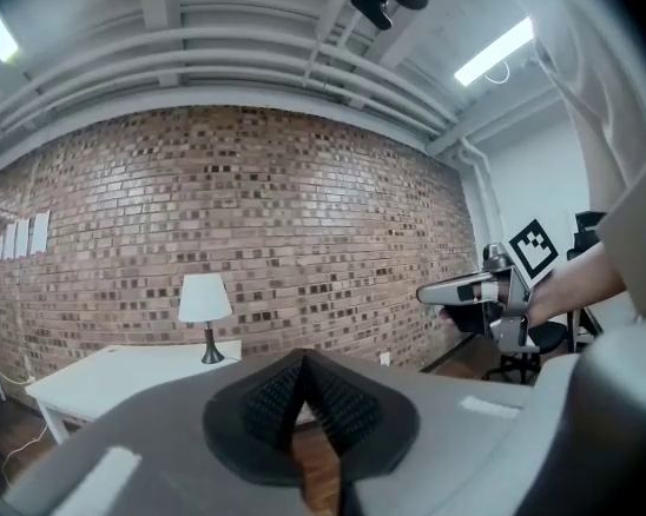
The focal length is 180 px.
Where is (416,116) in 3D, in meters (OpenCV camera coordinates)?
(1.087, -1.583, 1.605)

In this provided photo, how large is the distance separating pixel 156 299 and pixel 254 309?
0.555m

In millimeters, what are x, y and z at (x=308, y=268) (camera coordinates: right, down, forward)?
(-90, 62, 1093)

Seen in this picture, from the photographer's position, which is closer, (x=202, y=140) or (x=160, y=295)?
(x=160, y=295)

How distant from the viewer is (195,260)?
82.0 centimetres

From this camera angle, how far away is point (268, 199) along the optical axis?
103.8cm

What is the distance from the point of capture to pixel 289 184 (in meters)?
1.111

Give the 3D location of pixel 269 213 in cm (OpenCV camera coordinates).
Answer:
(-32.2, -27.1, 103.0)

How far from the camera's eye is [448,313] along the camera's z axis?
9.62 inches

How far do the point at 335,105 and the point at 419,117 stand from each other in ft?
3.258

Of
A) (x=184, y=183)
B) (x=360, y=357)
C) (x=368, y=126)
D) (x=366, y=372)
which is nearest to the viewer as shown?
(x=366, y=372)

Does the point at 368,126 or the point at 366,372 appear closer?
the point at 366,372

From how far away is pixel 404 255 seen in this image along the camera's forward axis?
1.474 meters

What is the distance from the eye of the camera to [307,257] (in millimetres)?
1098

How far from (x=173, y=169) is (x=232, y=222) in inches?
20.99

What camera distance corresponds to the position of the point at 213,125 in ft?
3.075

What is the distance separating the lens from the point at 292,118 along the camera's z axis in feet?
3.945

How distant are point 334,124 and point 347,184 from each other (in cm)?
61.9

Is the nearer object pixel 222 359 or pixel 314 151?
pixel 222 359

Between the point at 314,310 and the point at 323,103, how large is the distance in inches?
70.75

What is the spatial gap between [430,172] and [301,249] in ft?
6.270

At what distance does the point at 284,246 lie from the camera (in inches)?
41.18

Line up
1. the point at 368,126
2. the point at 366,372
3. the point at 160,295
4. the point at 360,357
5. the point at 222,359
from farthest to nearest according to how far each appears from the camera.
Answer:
1. the point at 368,126
2. the point at 360,357
3. the point at 160,295
4. the point at 222,359
5. the point at 366,372
